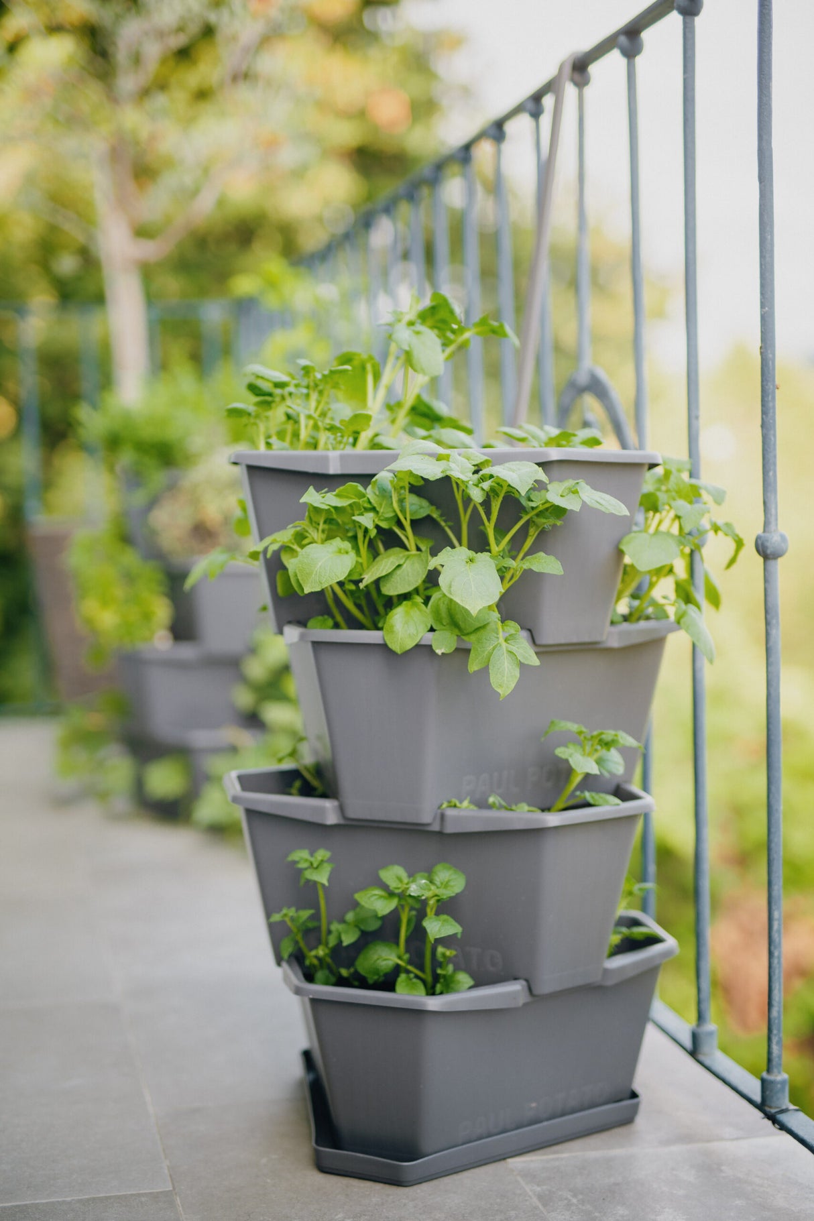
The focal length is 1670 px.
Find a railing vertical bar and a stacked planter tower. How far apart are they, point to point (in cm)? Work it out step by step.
Railing vertical bar: at (637, 272), depth ≈ 151.0 cm
Stacked planter tower: at (507, 857), depth ≈ 132.5 cm
Offset across the image ≈ 51.9 cm
Depth offset = 151.0 - 132.5 = 18.5 cm
Straight-line distance = sqrt(offset across the image^2 + depth offset^2) = sqrt(51.9^2 + 18.5^2) = 55.1 cm
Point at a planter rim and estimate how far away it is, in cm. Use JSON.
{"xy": [391, 456], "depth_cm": 133.4}
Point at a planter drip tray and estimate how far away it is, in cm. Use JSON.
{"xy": [456, 1154], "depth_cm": 134.9}
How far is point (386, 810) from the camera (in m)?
1.328
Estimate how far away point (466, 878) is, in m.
1.336
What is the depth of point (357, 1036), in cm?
133.7
